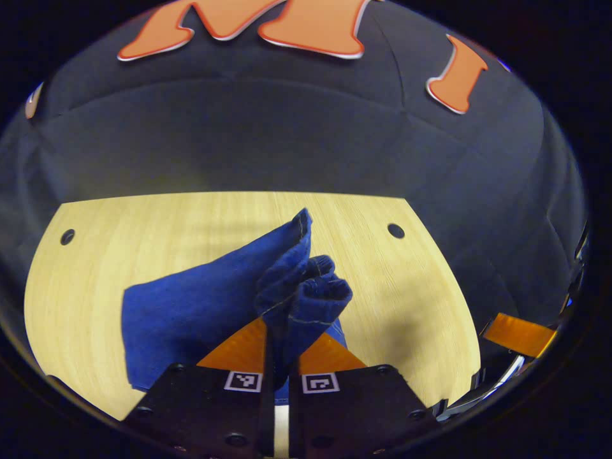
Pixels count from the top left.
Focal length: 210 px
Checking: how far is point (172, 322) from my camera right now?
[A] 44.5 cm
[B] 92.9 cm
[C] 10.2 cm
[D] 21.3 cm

D

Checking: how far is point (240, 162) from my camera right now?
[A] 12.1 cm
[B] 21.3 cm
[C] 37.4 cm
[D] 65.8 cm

C

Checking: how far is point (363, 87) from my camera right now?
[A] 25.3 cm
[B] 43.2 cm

A

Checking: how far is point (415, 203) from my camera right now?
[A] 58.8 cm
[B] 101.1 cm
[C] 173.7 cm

A

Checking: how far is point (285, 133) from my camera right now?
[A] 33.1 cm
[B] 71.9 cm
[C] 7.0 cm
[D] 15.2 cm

A

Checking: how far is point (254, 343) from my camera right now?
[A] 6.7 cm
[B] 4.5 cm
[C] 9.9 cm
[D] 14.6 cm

C

